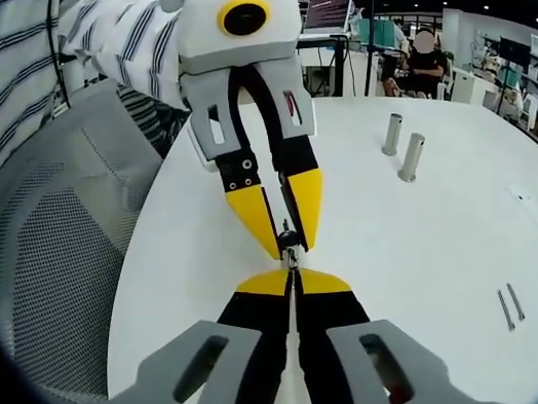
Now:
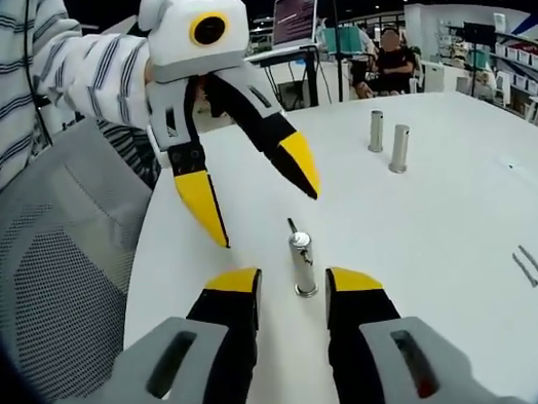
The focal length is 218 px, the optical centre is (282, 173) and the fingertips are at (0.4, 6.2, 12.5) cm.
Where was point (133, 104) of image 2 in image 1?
[165, 82]
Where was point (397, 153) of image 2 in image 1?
[409, 162]
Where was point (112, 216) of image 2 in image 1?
[121, 178]
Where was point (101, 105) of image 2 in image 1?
[130, 76]
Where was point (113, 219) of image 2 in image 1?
[121, 182]
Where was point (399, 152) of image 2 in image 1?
[411, 161]
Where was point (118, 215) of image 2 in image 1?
[126, 178]
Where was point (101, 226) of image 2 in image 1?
[108, 188]
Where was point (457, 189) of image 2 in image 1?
[461, 210]
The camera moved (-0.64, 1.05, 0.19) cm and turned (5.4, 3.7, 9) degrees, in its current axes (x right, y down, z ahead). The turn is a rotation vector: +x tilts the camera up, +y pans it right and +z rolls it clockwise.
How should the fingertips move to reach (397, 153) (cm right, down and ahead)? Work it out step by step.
In image 1: (409, 162)
Lens distortion: too large to triangulate
Estimated depth ≈ 26.2 cm
Right of the camera ≈ 15.4 cm
Down from the camera ≈ -2.6 cm
Offset = (right, down, depth) - fingertips = (15.4, -2.6, 26.2) - (0.4, 6.2, 12.5) = (15.0, -8.8, 13.7) cm
Would closing now pinch that exact spot? no
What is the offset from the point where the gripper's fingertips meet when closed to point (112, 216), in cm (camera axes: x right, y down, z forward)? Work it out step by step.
In image 1: (121, 178)
Lens distortion: too large to triangulate
Estimated depth ≈ 23.2 cm
Right of the camera ≈ -23.9 cm
Down from the camera ≈ 6.0 cm
Offset = (right, down, depth) - fingertips = (-23.9, 6.0, 23.2) - (0.4, 6.2, 12.5) = (-24.3, -0.2, 10.7) cm
Would closing now pinch that exact spot? no
